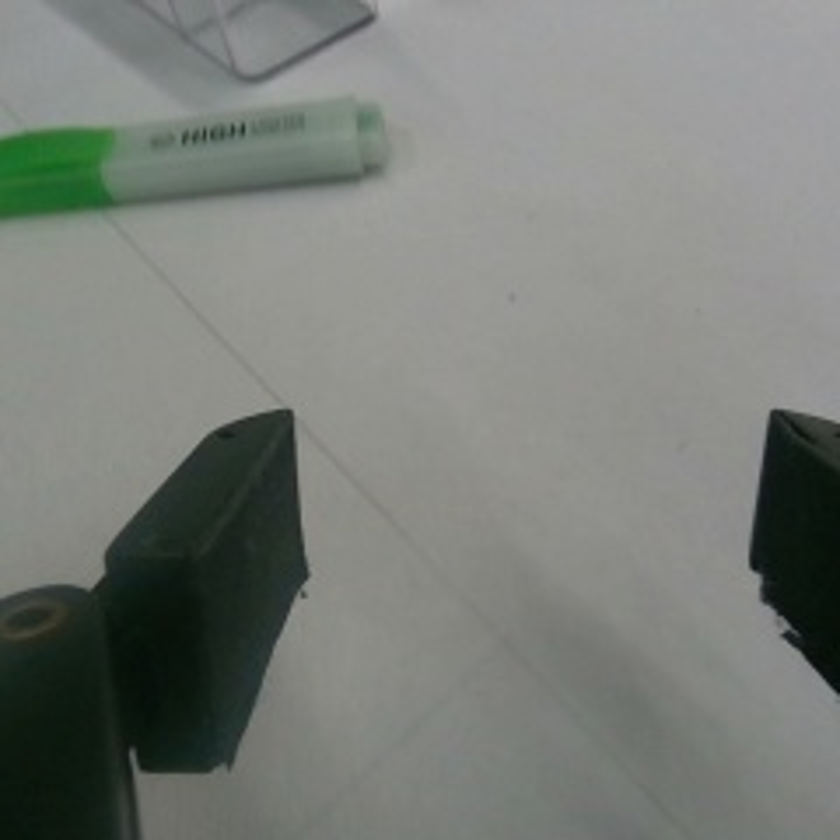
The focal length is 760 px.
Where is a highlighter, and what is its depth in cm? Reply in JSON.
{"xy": [47, 169], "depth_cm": 21.9}
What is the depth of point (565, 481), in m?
0.169
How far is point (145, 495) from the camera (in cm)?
17.4
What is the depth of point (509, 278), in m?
0.202
